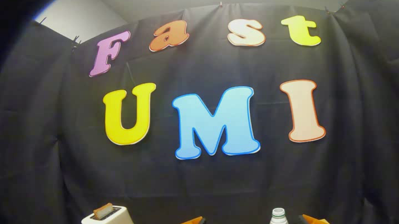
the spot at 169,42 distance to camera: 35.1in
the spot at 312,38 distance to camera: 29.3in
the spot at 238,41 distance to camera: 32.0in
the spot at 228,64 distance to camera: 31.0in
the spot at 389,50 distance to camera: 15.5in
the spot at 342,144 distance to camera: 23.3in
